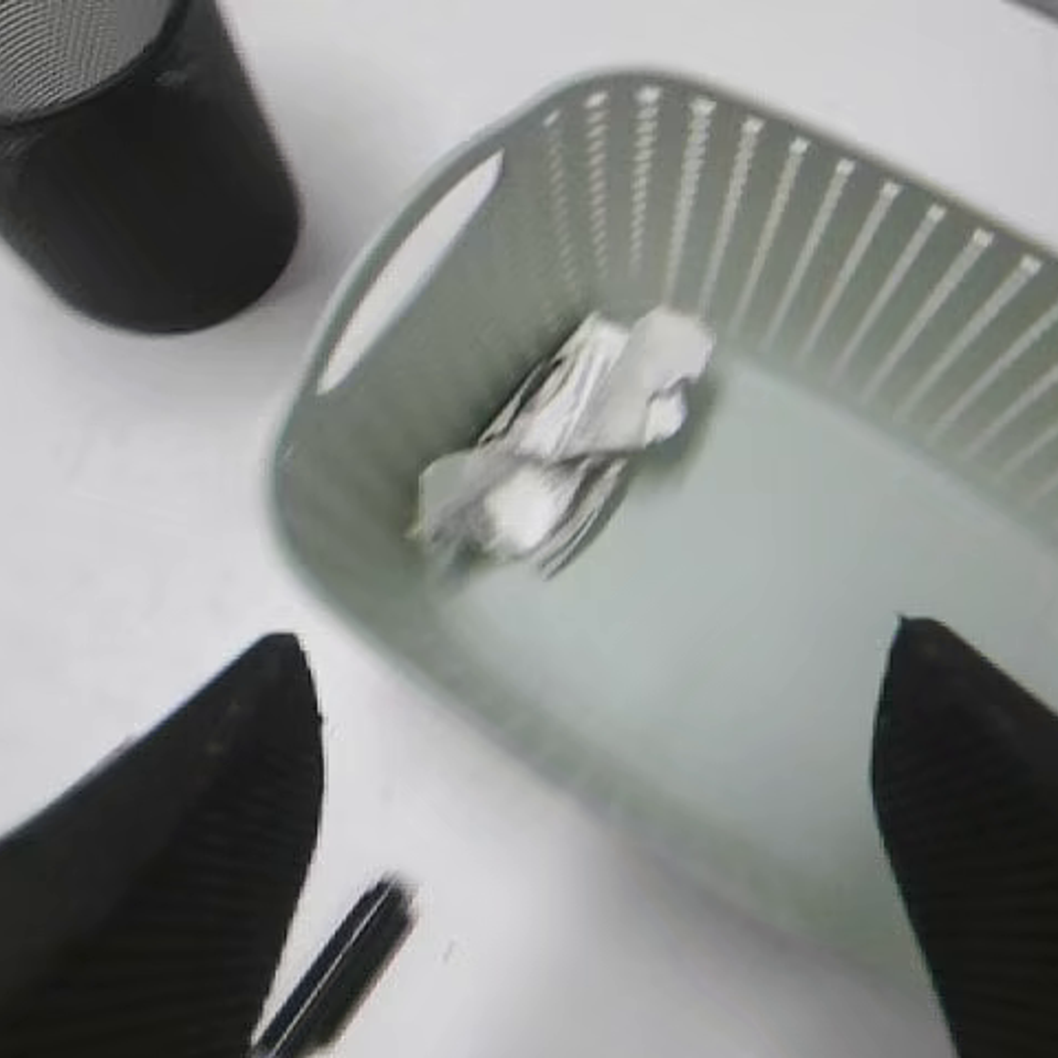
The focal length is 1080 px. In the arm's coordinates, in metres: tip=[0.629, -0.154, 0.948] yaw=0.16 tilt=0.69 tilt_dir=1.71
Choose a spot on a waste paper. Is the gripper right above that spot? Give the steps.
Waste paper: at (556, 441)
Going straight down, the gripper lands at: (587, 749)
Gap right in the image ≈ -0.007 m
Gap up in the image ≈ 0.075 m
Image right, in the arm's axes = (cos(yaw), sin(yaw)) = (cos(0.16), sin(0.16)) = (0.987, 0.159)
Image up, in the arm's axes = (-sin(yaw), cos(yaw)) = (-0.159, 0.987)
Move = gap right · image right + gap up · image up = -0.007 · (0.987, 0.159) + 0.075 · (-0.159, 0.987) = (-0.019, 0.073) m
Goal = tip + move = (0.629, -0.154) + (-0.019, 0.073) = (0.610, -0.081) m
Distance to move = √((-0.019)² + 0.073²) = 0.075 m
Lined up (within 0.02 m)? 0.075 ≥ 0.02, so no
